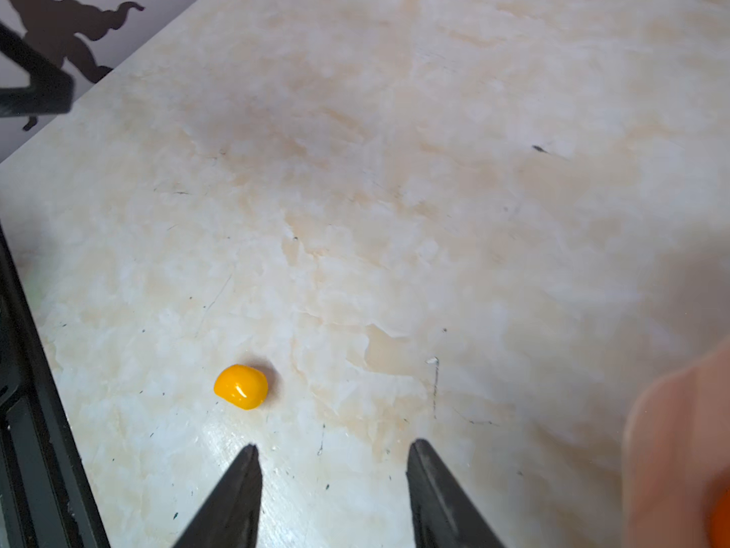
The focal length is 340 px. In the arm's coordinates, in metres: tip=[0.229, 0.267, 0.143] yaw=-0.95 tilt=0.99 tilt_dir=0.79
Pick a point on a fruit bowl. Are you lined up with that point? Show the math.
Fruit bowl: at (724, 425)
Going straight down, the gripper lands at: (389, 470)
Error right in the picture ≈ 0.158 m
Error up in the picture ≈ 0.018 m
Picture right, in the arm's axes = (cos(yaw), sin(yaw)) = (cos(-0.95), sin(-0.95)) = (0.582, -0.813)
Picture up, in the arm's axes = (-sin(yaw), cos(yaw)) = (0.813, 0.582)
Move = error right × picture right + error up × picture up = 0.158 × (0.582, -0.813) + 0.018 × (0.813, 0.582) = (0.107, -0.118) m
New position = tip + move = (0.229, 0.267) + (0.107, -0.118) = (0.336, 0.149) m
Length of the move = √(0.107² + (-0.118)²) = 0.159 m
Lined up (within 0.02 m)? 0.159 ≥ 0.02, so no
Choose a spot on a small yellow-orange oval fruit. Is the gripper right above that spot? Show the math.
Small yellow-orange oval fruit: at (241, 383)
Going straight down, the gripper lands at: (389, 470)
Error right in the picture ≈ -0.095 m
Error up in the picture ≈ 0.048 m
Picture right, in the arm's axes = (cos(yaw), sin(yaw)) = (cos(-0.95), sin(-0.95)) = (0.582, -0.813)
Picture up, in the arm's axes = (-sin(yaw), cos(yaw)) = (0.813, 0.582)
Move = error right × picture right + error up × picture up = -0.095 × (0.582, -0.813) + 0.048 × (0.813, 0.582) = (-0.016, 0.105) m
New position = tip + move = (0.229, 0.267) + (-0.016, 0.105) = (0.213, 0.372) m
Length of the move = √((-0.016)² + 0.105²) = 0.106 m
Lined up (within 0.02 m)? 0.106 ≥ 0.02, so no
